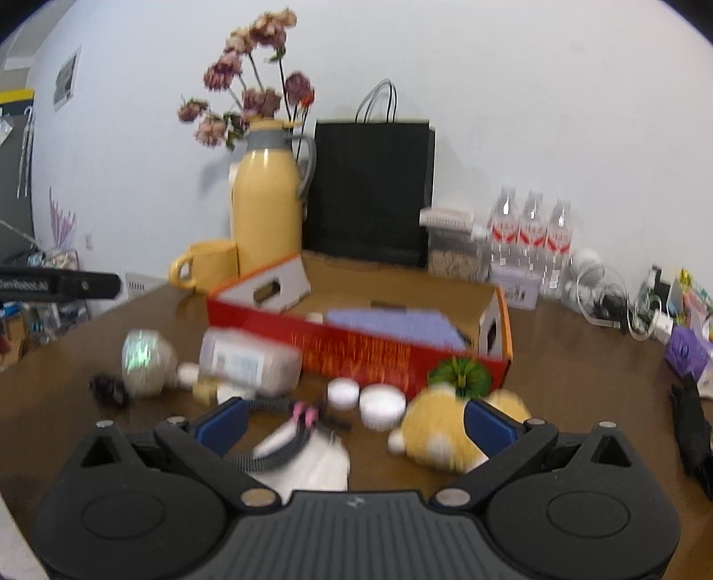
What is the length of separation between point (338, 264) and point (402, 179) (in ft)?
0.74

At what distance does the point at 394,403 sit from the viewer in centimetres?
28.7

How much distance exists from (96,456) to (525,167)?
2.535 feet

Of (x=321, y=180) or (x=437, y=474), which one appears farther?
(x=321, y=180)

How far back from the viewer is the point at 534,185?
23.50 inches

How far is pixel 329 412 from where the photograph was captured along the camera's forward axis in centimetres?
29.4

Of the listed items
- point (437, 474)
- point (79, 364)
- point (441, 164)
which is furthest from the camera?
point (441, 164)

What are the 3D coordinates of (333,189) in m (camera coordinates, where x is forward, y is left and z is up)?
(0.659, 0.050, 0.277)

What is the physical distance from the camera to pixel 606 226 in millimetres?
562

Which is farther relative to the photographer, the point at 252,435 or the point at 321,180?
the point at 321,180

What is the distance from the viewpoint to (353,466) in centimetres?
23.7

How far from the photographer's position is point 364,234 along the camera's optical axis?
2.178 ft

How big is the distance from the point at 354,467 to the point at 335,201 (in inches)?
22.24

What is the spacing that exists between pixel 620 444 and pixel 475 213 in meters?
0.69

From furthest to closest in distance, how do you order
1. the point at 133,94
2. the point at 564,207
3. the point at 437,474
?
the point at 133,94 > the point at 564,207 > the point at 437,474

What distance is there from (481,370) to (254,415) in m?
0.20

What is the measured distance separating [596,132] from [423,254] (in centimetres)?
50.2

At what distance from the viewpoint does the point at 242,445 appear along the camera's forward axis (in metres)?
0.25

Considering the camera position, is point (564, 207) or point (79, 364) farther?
point (564, 207)

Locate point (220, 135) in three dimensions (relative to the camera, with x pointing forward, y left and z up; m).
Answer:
(0.591, 0.293, 0.400)

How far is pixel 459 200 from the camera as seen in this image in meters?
0.67

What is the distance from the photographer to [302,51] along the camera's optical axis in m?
0.63

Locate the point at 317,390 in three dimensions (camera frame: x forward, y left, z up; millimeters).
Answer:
(322, 39, -68)
